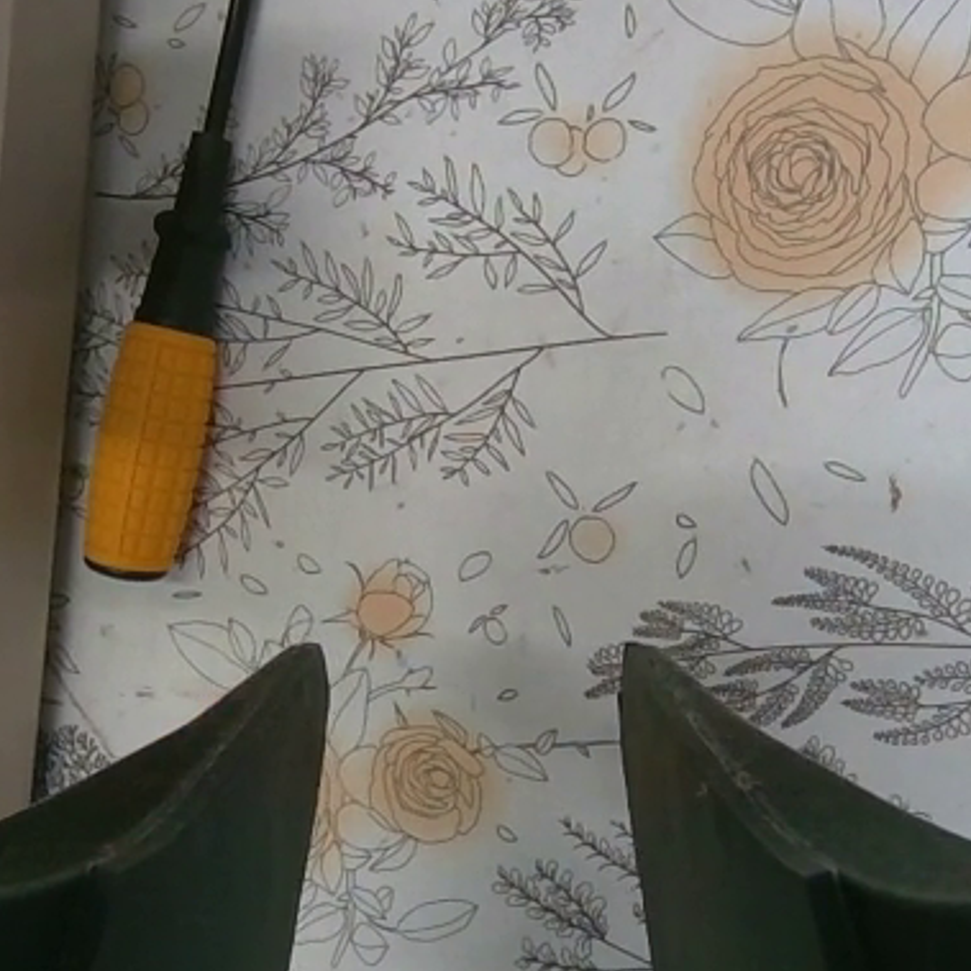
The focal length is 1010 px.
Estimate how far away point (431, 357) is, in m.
0.207
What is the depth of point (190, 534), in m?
0.234
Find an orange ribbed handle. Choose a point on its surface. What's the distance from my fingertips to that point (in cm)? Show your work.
Where the fingertips would meet: pixel (470, 674), depth ≈ 14.9 cm
Orange ribbed handle: pixel (157, 408), depth ≈ 21.2 cm
Ahead = object depth − fingertip depth = 21.2 − 14.9 = 6.3 cm
Right of the fingertips ≈ -6.7 cm
Down from the fingertips ≈ -4.8 cm
Straight-line distance = √(ahead² + right² + down²) = √(6.3² + (-6.7)² + (-4.8)²) = 10.4 cm
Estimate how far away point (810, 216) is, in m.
0.178
